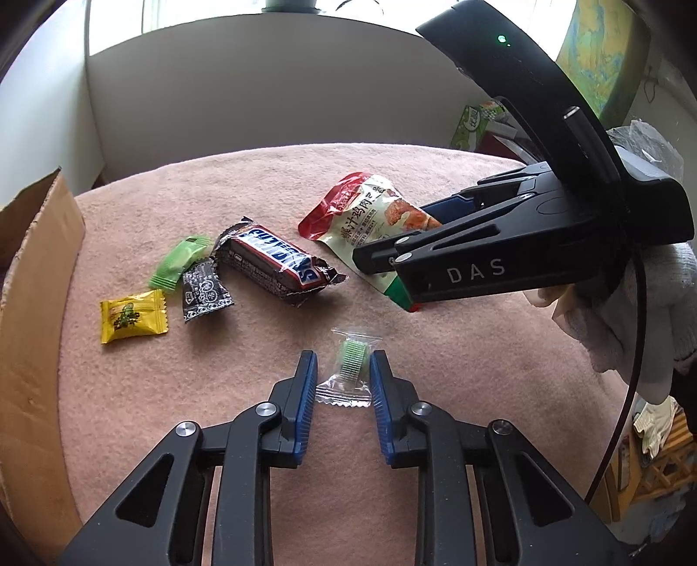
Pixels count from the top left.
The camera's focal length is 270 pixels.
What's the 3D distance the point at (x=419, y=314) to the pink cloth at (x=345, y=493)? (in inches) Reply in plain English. The distance from the point at (x=419, y=314) to the pink cloth at (x=345, y=493) is 4.2 in.
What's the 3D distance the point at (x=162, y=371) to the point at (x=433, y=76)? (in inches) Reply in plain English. The distance from the point at (x=162, y=371) to the point at (x=433, y=76) is 34.9 in.
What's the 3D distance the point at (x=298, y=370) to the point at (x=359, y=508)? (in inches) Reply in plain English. The distance from the point at (x=298, y=370) to the point at (x=359, y=508) is 2.7 in.
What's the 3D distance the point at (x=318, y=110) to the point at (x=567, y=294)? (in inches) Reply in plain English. The distance from the point at (x=318, y=110) to the point at (x=567, y=294) is 27.5 in.
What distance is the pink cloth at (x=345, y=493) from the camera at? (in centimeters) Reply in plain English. The pink cloth at (x=345, y=493) is at a depth of 9.0 cm.
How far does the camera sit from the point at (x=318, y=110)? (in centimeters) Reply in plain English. Measured from the camera, the point at (x=318, y=110) is 58.3 cm away.
